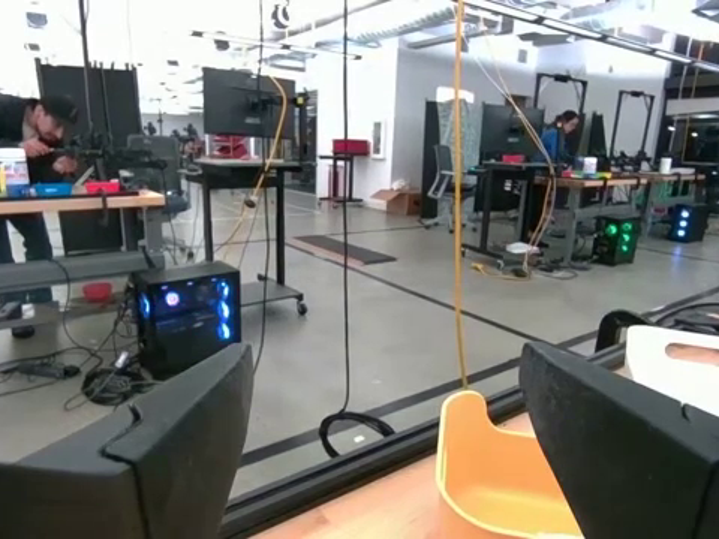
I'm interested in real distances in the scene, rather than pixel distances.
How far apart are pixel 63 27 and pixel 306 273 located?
2.467 meters

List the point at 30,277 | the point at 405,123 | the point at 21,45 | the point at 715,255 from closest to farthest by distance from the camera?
the point at 30,277 → the point at 21,45 → the point at 715,255 → the point at 405,123

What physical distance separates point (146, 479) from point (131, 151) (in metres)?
1.911

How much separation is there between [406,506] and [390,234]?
449.8cm

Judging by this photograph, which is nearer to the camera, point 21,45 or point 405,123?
point 21,45

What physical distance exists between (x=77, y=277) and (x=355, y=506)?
1.668m

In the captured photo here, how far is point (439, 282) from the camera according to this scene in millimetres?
3401

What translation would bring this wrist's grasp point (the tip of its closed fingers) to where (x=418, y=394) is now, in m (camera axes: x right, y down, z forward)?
(0.233, 0.490, 1.870)

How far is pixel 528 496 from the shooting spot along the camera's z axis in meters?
0.354

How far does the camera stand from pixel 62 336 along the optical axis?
2.280m

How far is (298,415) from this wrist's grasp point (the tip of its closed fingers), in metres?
1.788

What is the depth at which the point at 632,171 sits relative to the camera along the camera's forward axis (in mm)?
4385

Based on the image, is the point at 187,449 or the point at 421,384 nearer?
the point at 187,449

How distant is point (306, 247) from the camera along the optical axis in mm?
4266

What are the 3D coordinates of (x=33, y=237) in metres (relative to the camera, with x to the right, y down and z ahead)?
(-1.473, -0.145, 2.118)

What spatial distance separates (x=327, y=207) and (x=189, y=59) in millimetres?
2011

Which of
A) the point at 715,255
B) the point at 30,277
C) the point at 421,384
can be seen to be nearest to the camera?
the point at 30,277

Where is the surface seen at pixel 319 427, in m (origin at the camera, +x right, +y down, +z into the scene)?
(-0.145, 0.571, 1.738)

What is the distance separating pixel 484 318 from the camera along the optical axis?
282.1cm

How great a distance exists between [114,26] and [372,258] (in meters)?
2.687

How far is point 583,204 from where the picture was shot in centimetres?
423.9

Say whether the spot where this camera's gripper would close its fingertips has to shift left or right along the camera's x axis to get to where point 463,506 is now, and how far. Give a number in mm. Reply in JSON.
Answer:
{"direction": "right", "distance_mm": 69}

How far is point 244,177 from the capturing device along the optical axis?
97.61 inches

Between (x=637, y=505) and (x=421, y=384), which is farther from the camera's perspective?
(x=421, y=384)

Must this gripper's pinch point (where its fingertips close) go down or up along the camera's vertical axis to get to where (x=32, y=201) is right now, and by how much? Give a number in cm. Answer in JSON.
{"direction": "up", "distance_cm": 22.4}

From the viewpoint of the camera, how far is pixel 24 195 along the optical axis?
1.472 m

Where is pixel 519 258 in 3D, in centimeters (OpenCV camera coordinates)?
(121.5, -8.4, 375.7)
